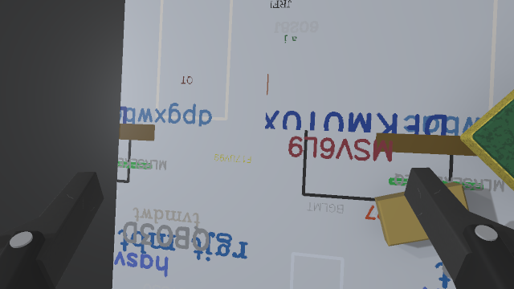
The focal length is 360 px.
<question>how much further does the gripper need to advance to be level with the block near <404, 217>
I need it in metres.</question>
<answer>approximately 0.068 meters</answer>
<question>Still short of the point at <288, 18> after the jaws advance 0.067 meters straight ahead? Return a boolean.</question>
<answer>true</answer>
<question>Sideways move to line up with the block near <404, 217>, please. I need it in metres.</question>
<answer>0.090 meters to the right</answer>
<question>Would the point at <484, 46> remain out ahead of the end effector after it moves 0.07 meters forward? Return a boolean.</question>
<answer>true</answer>
